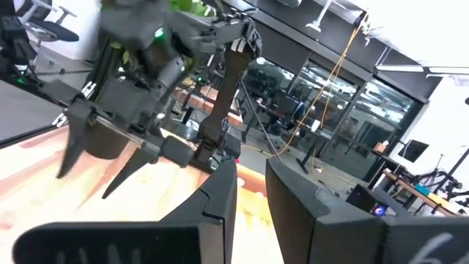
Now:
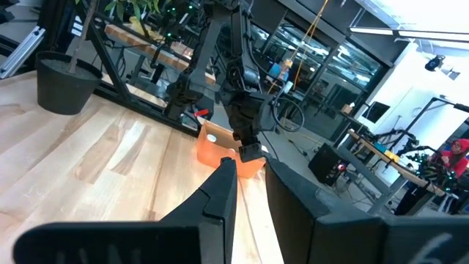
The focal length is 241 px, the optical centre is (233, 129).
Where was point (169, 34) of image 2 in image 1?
[200, 79]
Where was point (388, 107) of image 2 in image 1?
[427, 145]
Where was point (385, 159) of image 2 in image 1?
[430, 203]
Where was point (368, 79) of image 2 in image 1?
[401, 116]
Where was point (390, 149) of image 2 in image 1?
[435, 192]
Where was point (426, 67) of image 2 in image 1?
[466, 101]
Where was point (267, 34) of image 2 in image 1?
[292, 75]
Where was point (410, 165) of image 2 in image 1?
[462, 211]
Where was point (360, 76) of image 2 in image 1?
[391, 113]
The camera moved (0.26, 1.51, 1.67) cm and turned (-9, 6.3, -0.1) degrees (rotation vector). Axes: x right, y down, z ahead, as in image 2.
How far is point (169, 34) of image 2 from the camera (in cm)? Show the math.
In image 1: (200, 79)
Lens distortion: small
Corrected for the turn = (200, 79) rotated by (9, -6.3, 0.1) degrees = (170, 36)
Disparity in y = 36 - 34 = 2 px, too small to triangulate
Depth ≈ 176.8 cm
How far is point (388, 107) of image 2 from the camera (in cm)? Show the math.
In image 1: (427, 145)
Lens distortion: small
Corrected for the turn = (427, 145) rotated by (9, -6.3, 0.1) degrees = (387, 108)
Disparity in x = 387 - 388 = -1 px, too small to triangulate
Depth ≈ 359.5 cm
